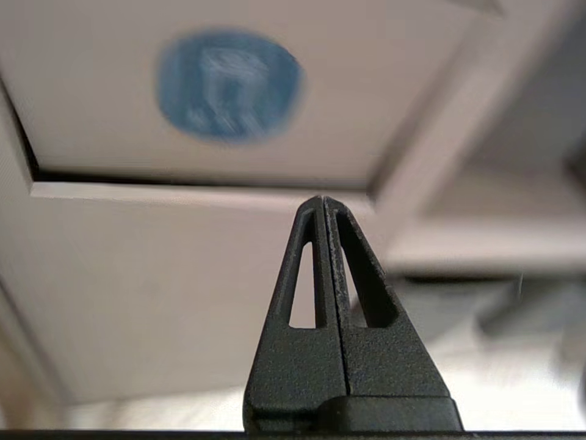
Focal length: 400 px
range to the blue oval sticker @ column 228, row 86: 27 cm
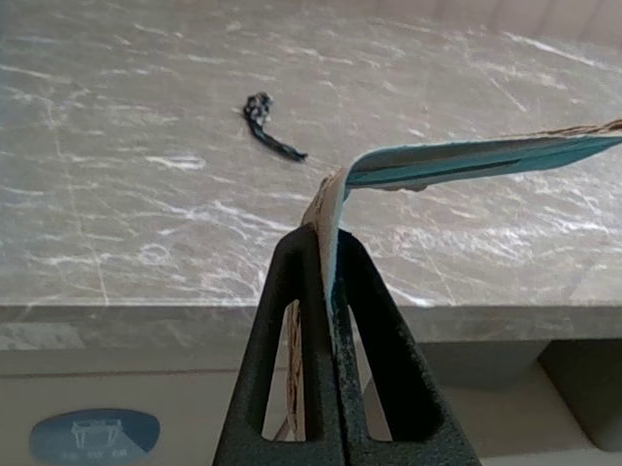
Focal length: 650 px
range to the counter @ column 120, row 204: 41 cm
